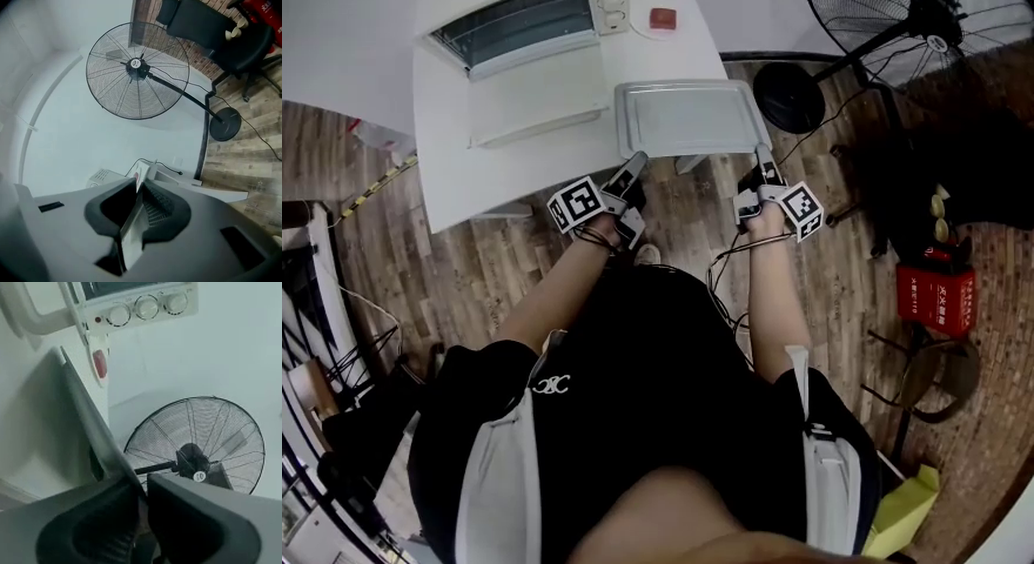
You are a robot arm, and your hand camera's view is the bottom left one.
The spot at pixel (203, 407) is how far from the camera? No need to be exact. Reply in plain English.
Roughly 808 mm from the viewpoint.
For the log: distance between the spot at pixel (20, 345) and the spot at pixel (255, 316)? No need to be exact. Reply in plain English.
That's roughly 892 mm.
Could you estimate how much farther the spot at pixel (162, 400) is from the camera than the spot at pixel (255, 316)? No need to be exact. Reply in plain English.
The spot at pixel (162, 400) is 338 mm farther back.
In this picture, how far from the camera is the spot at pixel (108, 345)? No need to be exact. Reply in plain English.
I'd say 626 mm.
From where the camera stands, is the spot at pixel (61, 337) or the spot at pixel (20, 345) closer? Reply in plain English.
The spot at pixel (20, 345) is nearer.
